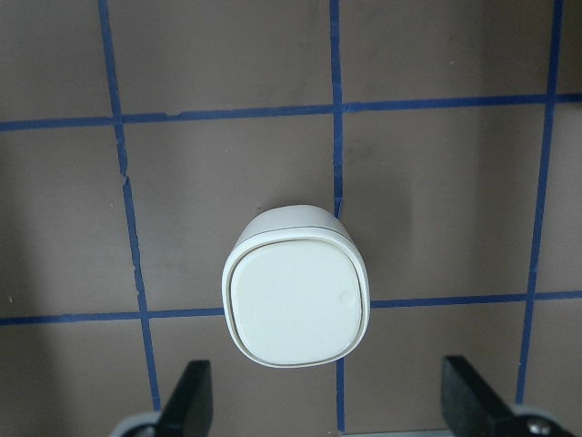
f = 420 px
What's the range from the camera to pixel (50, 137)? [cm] 47.3 centimetres
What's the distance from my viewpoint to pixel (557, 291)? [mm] 519 millimetres
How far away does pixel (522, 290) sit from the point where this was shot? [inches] 20.4 inches
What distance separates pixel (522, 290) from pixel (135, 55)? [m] 0.527 metres
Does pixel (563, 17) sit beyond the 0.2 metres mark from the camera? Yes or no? Yes
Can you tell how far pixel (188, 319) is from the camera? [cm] 52.6 centimetres
